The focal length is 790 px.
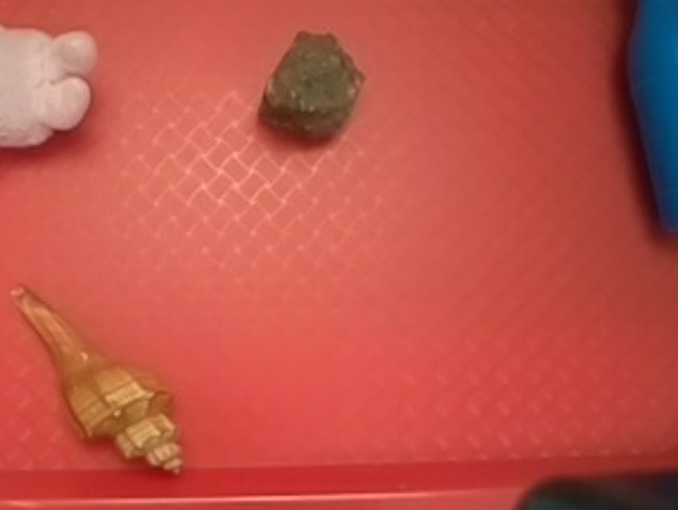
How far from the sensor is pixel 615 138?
31.4cm

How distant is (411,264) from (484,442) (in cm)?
7.0

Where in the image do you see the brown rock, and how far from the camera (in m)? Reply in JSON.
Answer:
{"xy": [314, 88], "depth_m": 0.267}

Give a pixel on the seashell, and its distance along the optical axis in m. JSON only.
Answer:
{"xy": [107, 387], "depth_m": 0.248}

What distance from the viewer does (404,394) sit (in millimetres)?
288

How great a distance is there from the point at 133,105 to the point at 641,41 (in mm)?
188

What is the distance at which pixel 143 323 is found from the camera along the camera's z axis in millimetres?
276

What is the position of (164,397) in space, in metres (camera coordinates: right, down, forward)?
(-0.057, 0.047, 0.256)

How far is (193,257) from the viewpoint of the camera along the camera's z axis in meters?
0.282

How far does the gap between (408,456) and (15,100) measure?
0.605 ft

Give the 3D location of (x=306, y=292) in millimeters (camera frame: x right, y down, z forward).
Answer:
(-11, 14, 287)

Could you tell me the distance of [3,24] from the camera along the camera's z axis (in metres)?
0.282

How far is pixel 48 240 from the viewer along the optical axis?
0.898ft

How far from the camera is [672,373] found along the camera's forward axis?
305 millimetres

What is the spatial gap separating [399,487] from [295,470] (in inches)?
1.45

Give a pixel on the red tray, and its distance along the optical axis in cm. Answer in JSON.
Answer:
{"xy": [240, 477], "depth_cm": 27.0}

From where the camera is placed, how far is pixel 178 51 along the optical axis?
0.291 metres
